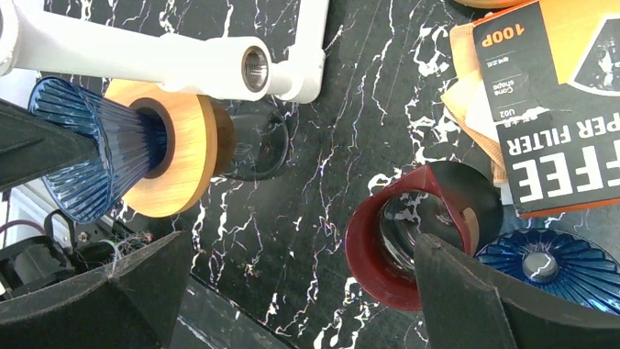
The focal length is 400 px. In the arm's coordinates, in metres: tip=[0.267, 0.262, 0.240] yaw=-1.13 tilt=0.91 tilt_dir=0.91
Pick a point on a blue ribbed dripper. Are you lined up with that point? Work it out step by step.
Blue ribbed dripper: pixel (548, 258)
Where the gripper would land if lowered straight down: (438, 193)
Error right in the picture ≈ 0.085 m
Error up in the picture ≈ -0.048 m
Picture right, in the arm's axes = (cos(yaw), sin(yaw)) = (cos(-1.13), sin(-1.13)) = (0.427, -0.904)
Picture up, in the arm's axes = (-sin(yaw), cos(yaw)) = (0.904, 0.427)
Move = error right * picture right + error up * picture up = 0.085 * (0.427, -0.904) + (-0.048) * (0.904, 0.427) = (-0.007, -0.097) m
Goal = tip + move = (0.267, 0.262) + (-0.007, -0.097) = (0.260, 0.165) m
Distance to move = sqrt((-0.007)^2 + (-0.097)^2) = 0.097 m
Lined up (within 0.02 m)? 0.097 >= 0.02, so no
